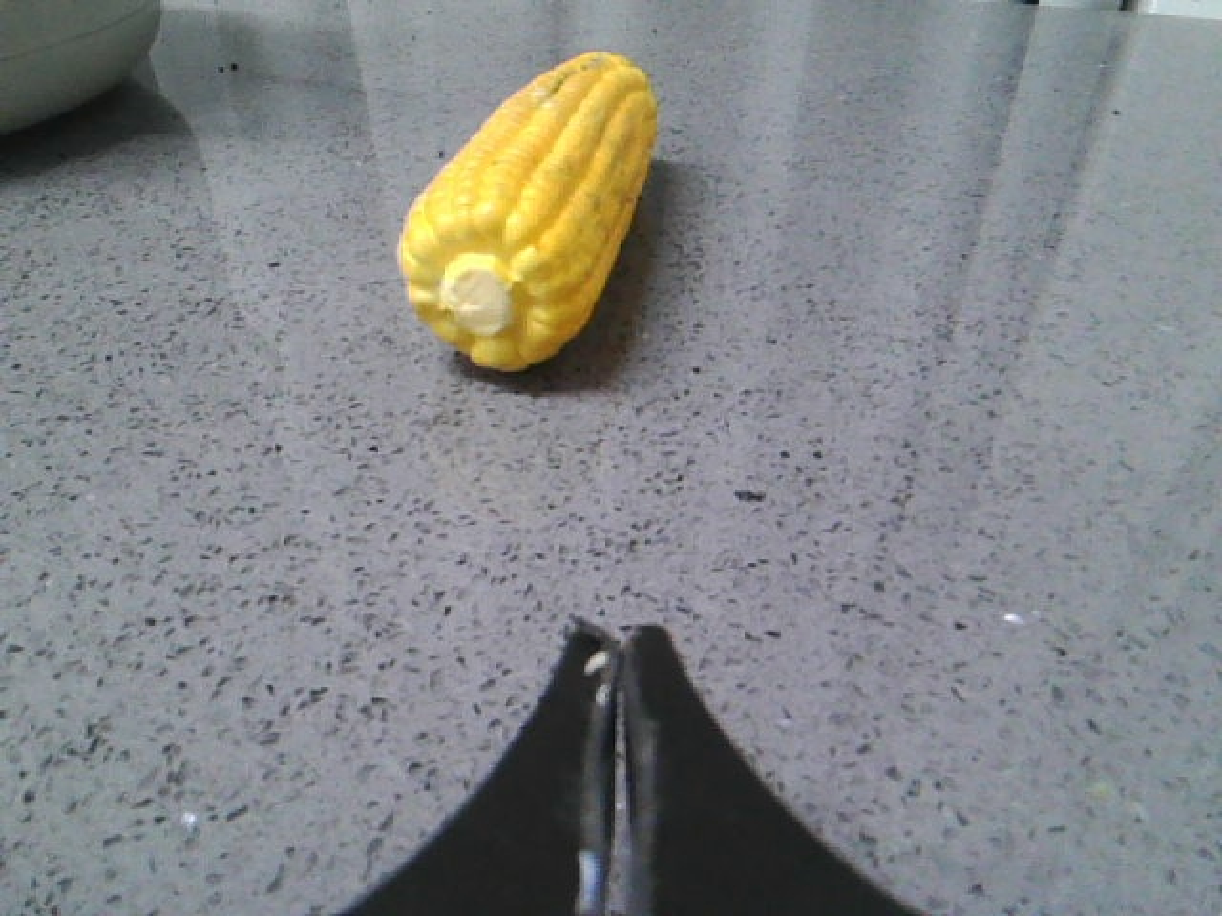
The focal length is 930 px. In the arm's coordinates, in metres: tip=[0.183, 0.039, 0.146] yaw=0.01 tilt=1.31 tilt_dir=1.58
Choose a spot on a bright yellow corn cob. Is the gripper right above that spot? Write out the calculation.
Bright yellow corn cob: pixel (510, 239)
Where the gripper would land: (623, 861)
Offset right in the image ≈ -0.023 m
Offset up in the image ≈ 0.118 m
Image right, in the arm's axes = (cos(yaw), sin(yaw)) = (cos(0.01), sin(0.01)) = (1.000, 0.010)
Image up, in the arm's axes = (-sin(yaw), cos(yaw)) = (-0.010, 1.000)
Move = offset right × image right + offset up × image up = -0.023 × (1.000, 0.010) + 0.118 × (-0.010, 1.000) = (-0.024, 0.118) m
New position = tip + move = (0.183, 0.039) + (-0.024, 0.118) = (0.159, 0.157) m
Length of the move = √((-0.024)² + 0.118²) = 0.120 m
Lined up (within 0.02 m)? 0.120 ≥ 0.02, so no
